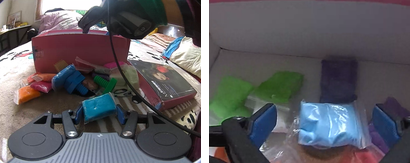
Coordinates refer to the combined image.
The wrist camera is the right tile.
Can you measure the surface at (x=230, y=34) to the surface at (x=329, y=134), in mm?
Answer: around 179 mm
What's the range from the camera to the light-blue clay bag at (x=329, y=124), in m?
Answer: around 0.164 m
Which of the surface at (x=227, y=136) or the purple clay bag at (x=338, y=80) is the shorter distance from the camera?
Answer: the surface at (x=227, y=136)
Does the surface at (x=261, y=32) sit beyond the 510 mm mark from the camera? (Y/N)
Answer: N
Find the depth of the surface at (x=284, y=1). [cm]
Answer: around 18.6 cm
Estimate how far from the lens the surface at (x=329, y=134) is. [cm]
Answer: around 16.0 cm
